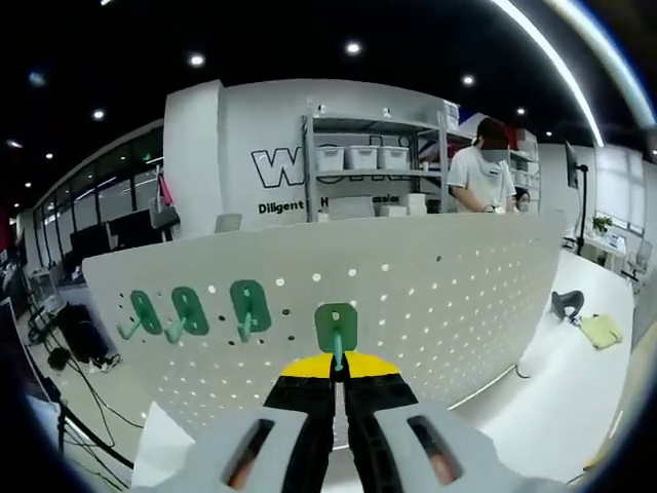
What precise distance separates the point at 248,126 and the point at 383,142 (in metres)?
1.681

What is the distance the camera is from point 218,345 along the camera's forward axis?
152mm

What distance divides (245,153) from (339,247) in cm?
253.7

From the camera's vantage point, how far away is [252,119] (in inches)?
81.64

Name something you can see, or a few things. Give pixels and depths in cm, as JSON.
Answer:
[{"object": "green hook", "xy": [337, 334], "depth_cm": 12.2}, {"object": "white perforated mounting plate", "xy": [452, 298], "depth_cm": 19.0}]

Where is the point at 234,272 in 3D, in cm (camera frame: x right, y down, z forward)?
(-6.9, 1.5, 13.8)

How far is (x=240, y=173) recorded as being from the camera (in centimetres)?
223.0

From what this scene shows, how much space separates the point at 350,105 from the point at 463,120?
1998mm

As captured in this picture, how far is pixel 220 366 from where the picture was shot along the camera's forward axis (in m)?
0.159

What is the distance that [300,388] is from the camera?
73 mm

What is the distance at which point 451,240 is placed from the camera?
0.554 ft

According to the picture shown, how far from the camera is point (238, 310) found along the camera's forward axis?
0.147 m

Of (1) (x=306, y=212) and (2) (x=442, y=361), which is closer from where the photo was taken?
(2) (x=442, y=361)

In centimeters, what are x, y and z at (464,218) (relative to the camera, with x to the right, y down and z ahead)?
(11.5, -2.9, 16.6)

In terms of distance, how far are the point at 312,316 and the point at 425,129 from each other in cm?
275.0

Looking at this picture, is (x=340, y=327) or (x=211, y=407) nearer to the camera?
(x=340, y=327)

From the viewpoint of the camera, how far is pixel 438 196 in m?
2.740

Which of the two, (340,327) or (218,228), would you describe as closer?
(340,327)
